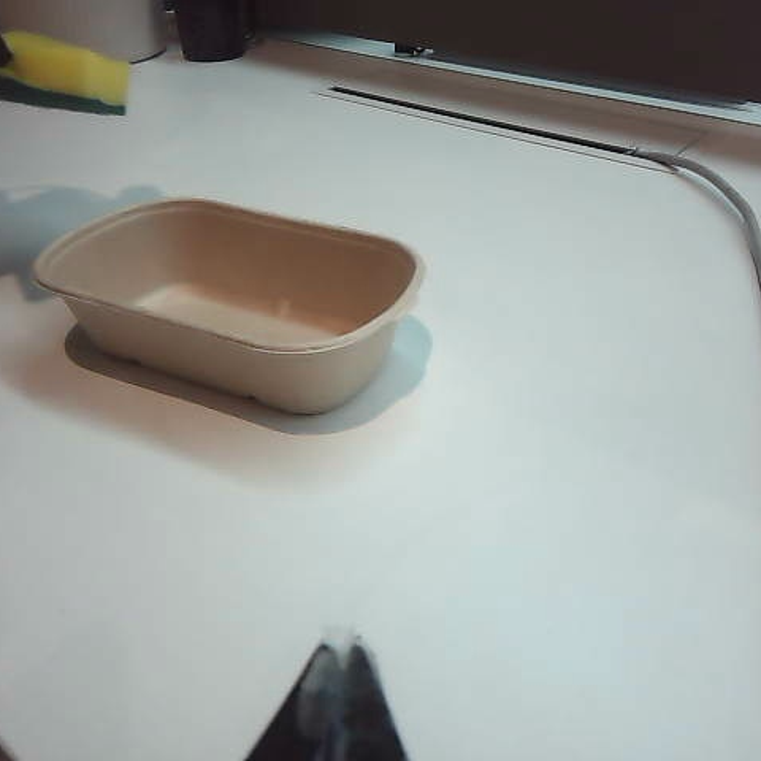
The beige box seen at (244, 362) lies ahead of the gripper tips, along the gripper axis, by 200 mm.
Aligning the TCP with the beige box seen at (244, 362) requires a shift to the left.
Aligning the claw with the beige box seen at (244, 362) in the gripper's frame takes 62 mm to the left and 72 mm down.
